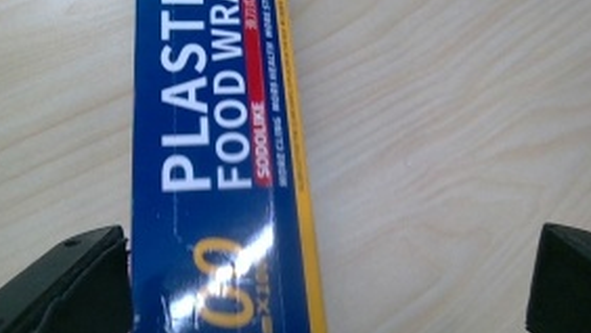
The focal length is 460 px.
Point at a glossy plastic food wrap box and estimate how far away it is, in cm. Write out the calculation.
Position in the image: (223, 206)
Edge pixels: (133, 215), (311, 215)
Size in the image = 311 - 133 = 178 px
Real size ≈ 4.9 cm
Distance = focal length · real size / size in the image = 460 · 4.9 / 178 = 12.7 cm
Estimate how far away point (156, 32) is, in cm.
14.1
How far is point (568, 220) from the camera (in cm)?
21.2
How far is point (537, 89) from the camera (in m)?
0.235
